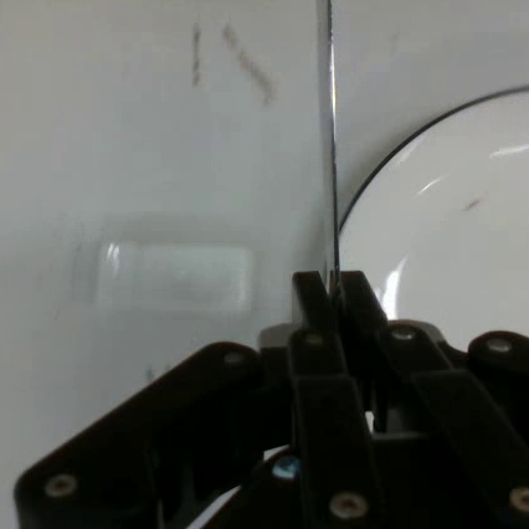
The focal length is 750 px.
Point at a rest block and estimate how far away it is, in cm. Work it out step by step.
Location: (174, 275)
Edge pixels: (98, 274), (252, 281)
Apparent size = sqrt((252 - 98)^2 + (281 - 274)^2) = 154 px
Physical size: about 7.8 cm
Depth = focal length * physical size / apparent size = 750 * 7.8 / 154 = 38.0 cm
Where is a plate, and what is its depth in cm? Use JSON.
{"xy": [484, 217], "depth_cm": 33.0}
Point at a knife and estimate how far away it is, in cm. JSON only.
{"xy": [325, 96], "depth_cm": 35.8}
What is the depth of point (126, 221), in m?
0.37
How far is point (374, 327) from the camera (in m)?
0.16
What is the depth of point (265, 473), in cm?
11.1
